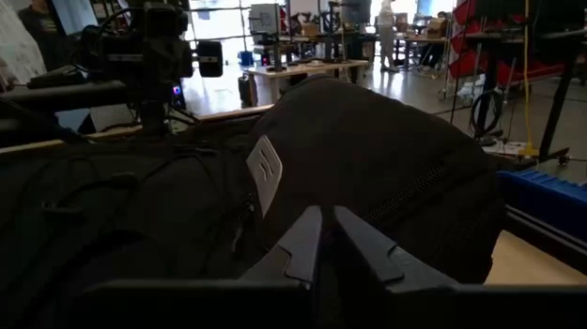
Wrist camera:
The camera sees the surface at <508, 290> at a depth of 0.03 m.
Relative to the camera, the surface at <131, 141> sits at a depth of 0.65 m.
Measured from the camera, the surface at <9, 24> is 2.33 m away.
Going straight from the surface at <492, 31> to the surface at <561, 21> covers 0.47 m.
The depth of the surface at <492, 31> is 2.28 m.
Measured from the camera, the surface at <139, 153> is 0.59 m away.
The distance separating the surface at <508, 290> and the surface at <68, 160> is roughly 0.69 m.
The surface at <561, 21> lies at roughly 1.85 m from the camera.
